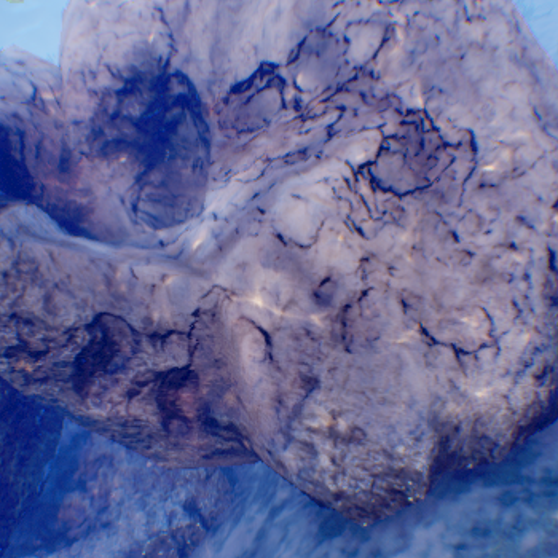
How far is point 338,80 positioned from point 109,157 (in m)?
2.66

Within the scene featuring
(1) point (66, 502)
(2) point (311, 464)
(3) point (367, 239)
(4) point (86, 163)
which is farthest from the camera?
(1) point (66, 502)

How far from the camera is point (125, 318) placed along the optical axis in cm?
466

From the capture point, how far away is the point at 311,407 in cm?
426

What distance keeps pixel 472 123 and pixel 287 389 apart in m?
2.77

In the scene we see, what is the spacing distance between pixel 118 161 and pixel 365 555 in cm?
490

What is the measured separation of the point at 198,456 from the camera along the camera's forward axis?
5184 millimetres

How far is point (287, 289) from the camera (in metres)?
4.39

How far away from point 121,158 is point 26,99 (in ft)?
3.71

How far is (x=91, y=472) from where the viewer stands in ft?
22.3

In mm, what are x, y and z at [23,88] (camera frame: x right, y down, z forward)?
(-2787, -2013, 5682)

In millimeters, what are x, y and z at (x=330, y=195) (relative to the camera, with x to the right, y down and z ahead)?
(407, -651, 4435)

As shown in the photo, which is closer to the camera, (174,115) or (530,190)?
(530,190)

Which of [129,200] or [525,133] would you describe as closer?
[525,133]

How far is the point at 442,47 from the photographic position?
500 centimetres

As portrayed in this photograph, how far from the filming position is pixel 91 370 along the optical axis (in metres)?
4.76

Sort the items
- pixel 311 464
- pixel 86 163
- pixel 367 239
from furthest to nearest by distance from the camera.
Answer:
pixel 86 163 → pixel 367 239 → pixel 311 464

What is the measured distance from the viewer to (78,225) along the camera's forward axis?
597 cm

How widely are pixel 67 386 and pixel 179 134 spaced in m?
3.22

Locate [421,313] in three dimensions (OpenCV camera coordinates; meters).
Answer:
(1.21, 0.33, 4.51)

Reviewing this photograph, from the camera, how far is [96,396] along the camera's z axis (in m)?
4.78

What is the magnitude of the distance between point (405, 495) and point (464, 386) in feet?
3.37
